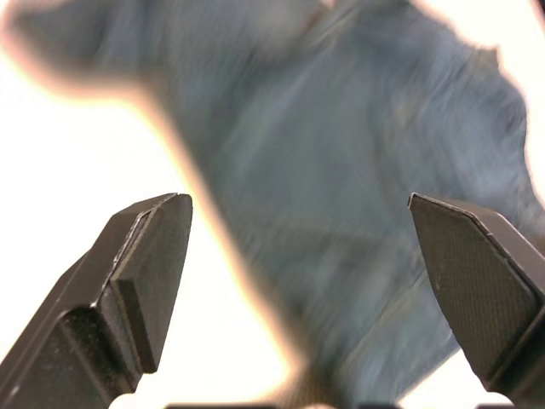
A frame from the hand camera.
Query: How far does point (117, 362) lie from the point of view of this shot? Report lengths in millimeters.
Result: Around 64 mm.
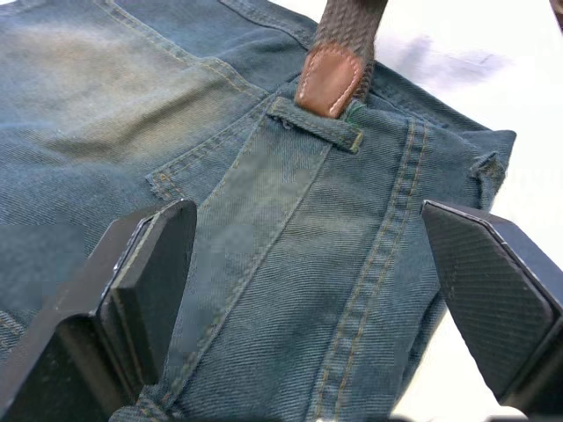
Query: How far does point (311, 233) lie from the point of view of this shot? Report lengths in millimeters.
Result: Around 180 mm.
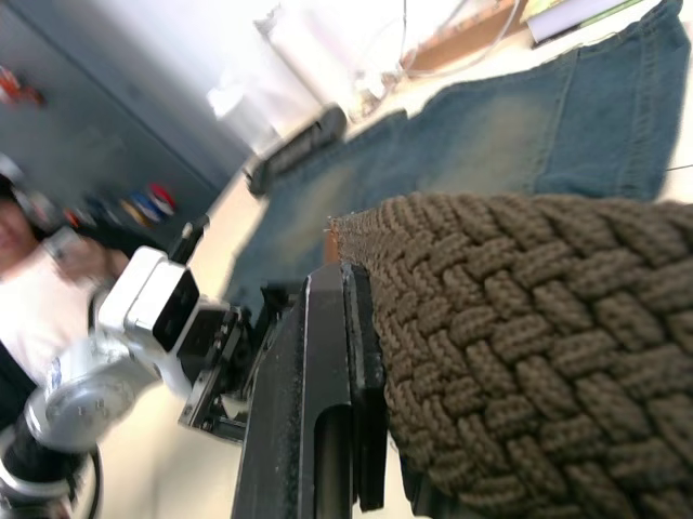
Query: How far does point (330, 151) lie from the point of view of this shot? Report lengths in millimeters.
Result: Around 639 mm.
